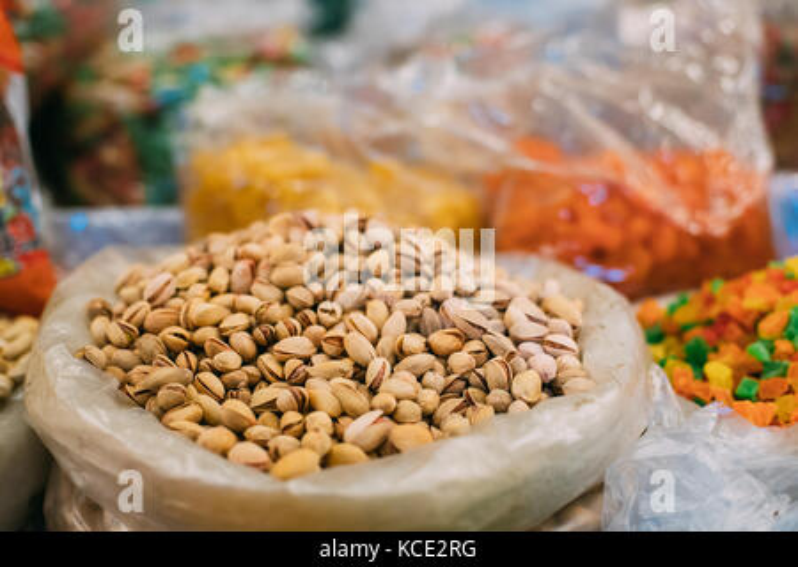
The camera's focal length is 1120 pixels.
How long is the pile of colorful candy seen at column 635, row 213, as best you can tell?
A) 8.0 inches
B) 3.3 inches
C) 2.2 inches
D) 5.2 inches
A)
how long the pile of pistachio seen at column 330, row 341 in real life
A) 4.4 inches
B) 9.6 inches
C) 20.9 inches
B)
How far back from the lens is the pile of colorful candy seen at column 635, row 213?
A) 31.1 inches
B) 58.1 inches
A)
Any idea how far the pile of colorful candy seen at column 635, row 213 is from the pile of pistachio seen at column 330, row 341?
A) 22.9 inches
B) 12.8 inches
B)
